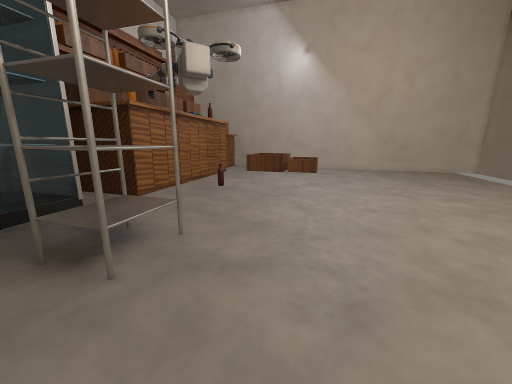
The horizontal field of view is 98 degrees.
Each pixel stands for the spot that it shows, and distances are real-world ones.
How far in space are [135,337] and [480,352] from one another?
2.728 feet

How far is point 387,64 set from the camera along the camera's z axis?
150.10 inches

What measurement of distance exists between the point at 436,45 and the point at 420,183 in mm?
2524

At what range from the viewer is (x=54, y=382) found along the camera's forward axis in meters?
0.45

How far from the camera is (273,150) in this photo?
15.297 feet

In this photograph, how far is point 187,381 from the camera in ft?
1.50

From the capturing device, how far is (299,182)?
2.80 m

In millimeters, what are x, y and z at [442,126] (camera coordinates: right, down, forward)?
(3152, -1107, 3772)

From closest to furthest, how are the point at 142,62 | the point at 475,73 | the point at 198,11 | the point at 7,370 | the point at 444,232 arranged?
1. the point at 7,370
2. the point at 444,232
3. the point at 142,62
4. the point at 475,73
5. the point at 198,11

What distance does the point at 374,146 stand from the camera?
13.518 feet

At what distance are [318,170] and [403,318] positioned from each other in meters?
3.59

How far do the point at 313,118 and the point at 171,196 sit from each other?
330.6 centimetres

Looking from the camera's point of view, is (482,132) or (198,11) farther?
(198,11)

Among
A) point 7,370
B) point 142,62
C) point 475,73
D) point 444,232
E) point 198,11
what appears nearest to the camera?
point 7,370

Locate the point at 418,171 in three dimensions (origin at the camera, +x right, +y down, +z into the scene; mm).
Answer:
(2915, -368, 4004)

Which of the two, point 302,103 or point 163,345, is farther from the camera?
point 302,103

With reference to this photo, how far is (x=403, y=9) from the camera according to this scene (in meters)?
3.60

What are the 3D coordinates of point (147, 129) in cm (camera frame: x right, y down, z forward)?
(-100.1, -57.7, 205.9)

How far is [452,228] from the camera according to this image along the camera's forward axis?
51.21 inches

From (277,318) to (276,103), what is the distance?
4.39 m

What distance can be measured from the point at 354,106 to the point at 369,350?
432.6 centimetres

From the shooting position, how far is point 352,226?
132.1cm

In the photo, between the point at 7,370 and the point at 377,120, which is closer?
the point at 7,370
